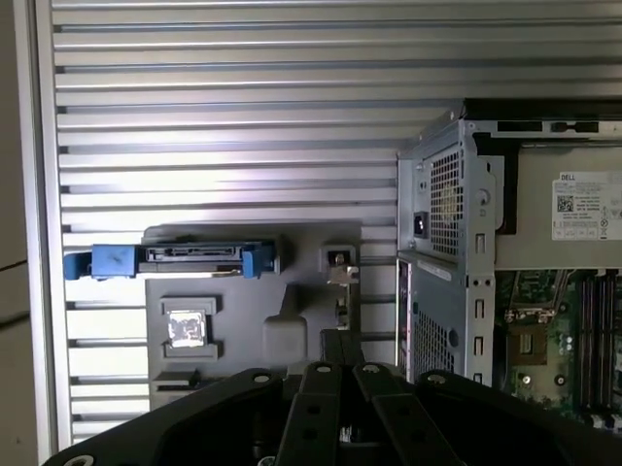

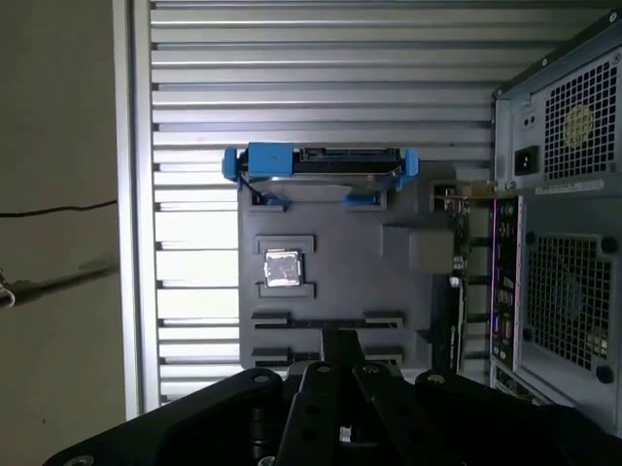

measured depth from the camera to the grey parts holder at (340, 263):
38.2 centimetres
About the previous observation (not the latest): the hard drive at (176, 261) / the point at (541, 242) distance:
22.7 centimetres
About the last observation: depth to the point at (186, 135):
38.3 centimetres
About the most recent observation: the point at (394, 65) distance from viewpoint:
38.2 centimetres
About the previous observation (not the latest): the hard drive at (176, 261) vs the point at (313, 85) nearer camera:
The hard drive at (176, 261)
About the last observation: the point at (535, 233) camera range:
31.1 centimetres
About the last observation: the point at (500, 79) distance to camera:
38.3 centimetres
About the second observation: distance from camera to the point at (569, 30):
38.2 centimetres
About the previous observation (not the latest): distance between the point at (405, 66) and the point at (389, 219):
15.5 centimetres
